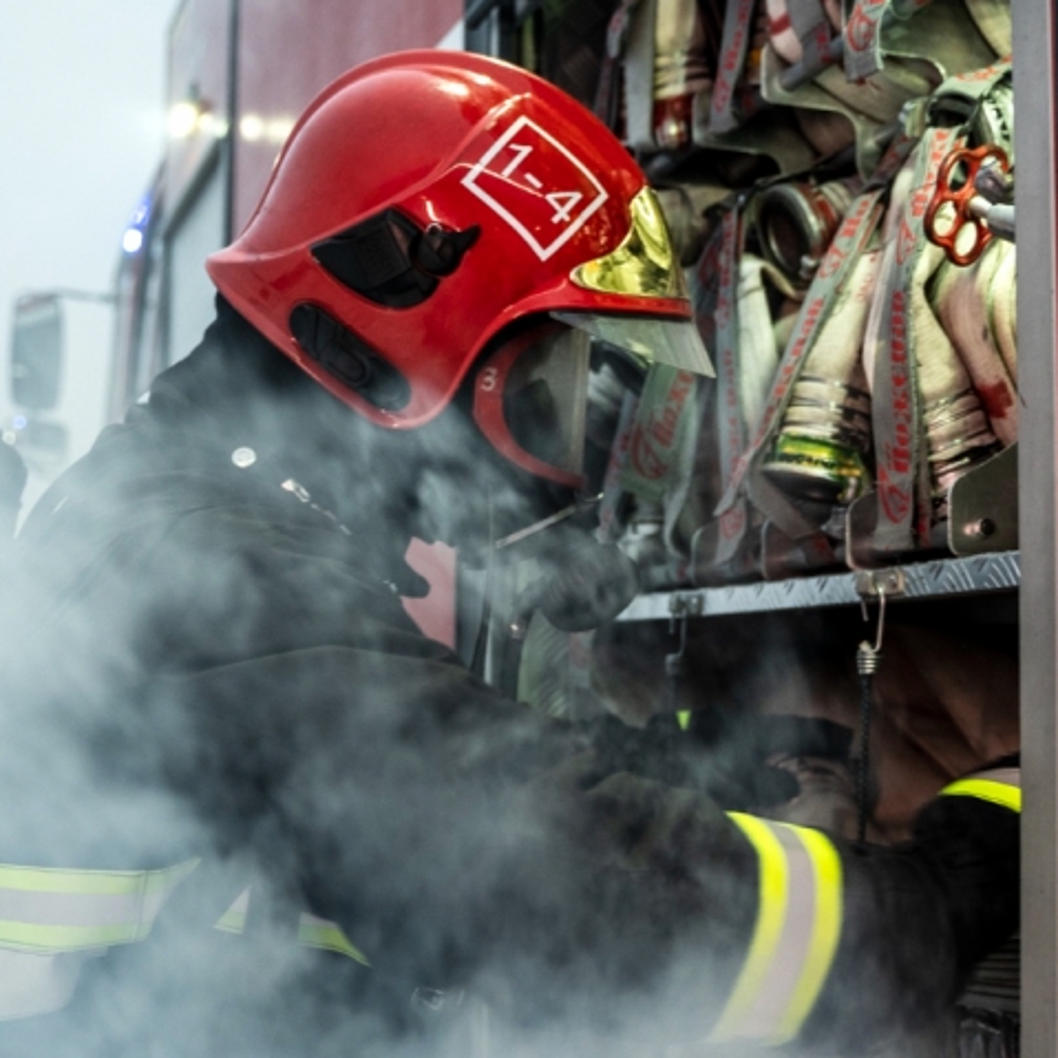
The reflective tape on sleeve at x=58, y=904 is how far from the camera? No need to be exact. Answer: Approximately 1.2 meters
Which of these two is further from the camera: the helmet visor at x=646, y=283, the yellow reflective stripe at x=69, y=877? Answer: The helmet visor
